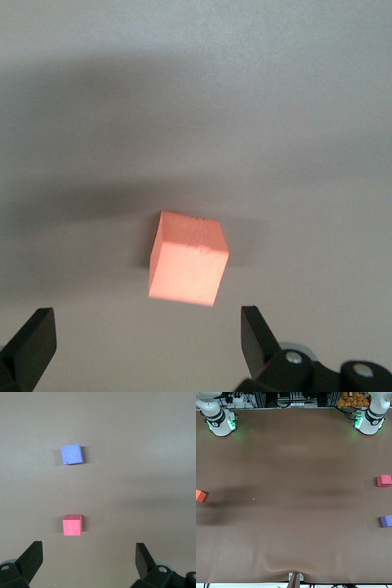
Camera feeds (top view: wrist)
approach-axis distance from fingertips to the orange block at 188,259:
113 millimeters
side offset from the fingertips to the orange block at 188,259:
29 millimeters right
